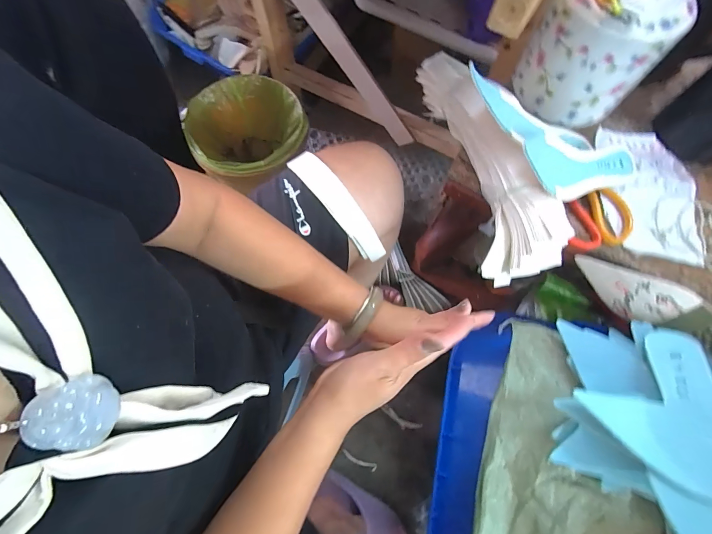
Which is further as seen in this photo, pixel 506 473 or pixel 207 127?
pixel 207 127

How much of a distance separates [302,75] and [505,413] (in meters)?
0.925

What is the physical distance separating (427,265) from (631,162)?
44.8 centimetres

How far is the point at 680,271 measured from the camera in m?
0.432

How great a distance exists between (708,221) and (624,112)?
21.1 cm

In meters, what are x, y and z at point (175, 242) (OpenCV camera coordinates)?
(-0.184, -0.025, 0.333)

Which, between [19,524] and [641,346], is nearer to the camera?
[19,524]

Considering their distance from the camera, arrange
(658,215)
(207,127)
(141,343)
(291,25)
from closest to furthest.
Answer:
(141,343) < (658,215) < (207,127) < (291,25)

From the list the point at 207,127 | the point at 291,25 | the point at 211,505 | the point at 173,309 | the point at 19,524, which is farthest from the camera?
the point at 291,25

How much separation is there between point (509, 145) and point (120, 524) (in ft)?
1.592

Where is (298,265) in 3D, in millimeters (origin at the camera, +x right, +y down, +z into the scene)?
(-63, -2, 361)

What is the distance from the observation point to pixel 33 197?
153mm

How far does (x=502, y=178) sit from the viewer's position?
1.389ft

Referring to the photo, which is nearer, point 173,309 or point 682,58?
point 173,309

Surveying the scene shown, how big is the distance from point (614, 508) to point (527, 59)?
0.591 m

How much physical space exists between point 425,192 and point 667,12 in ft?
2.145

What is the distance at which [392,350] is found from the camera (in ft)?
0.906

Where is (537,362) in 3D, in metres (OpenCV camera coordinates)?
(0.255, 0.133, 0.458)

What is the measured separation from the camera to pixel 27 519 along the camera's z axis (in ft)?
0.459

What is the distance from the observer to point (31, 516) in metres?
0.141

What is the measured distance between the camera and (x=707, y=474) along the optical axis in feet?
1.024

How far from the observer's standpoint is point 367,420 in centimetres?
79.9

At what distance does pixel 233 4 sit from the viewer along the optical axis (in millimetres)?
1022
